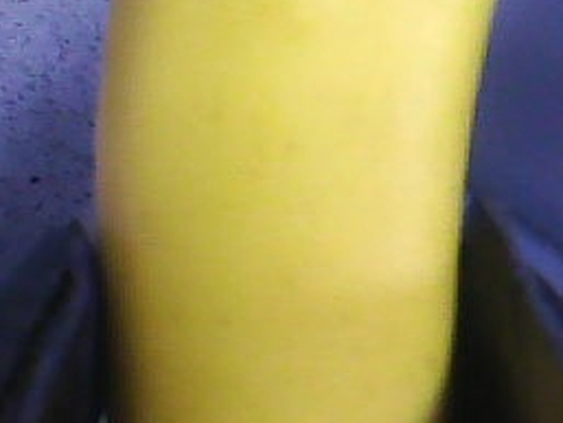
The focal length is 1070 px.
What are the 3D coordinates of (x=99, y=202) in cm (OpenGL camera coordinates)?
(-1.9, 0.1, -11.1)

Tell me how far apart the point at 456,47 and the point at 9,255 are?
21.1cm

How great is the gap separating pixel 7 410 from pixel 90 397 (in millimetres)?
29

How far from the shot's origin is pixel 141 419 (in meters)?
0.111

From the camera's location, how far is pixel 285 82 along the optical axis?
0.315ft

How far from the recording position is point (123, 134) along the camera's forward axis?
0.103m

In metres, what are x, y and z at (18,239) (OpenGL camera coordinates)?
(-0.071, -0.007, -0.294)

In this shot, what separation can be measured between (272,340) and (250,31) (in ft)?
0.095

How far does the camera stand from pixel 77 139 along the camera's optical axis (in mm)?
315

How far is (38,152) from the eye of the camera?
30.8 centimetres

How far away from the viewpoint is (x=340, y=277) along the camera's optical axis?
101mm

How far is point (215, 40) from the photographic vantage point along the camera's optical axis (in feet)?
0.315

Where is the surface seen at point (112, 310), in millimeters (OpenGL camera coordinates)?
(-17, -10, -112)

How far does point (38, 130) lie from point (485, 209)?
0.216m

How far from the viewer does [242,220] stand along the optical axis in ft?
0.326

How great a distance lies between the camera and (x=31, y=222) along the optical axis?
29.7 centimetres
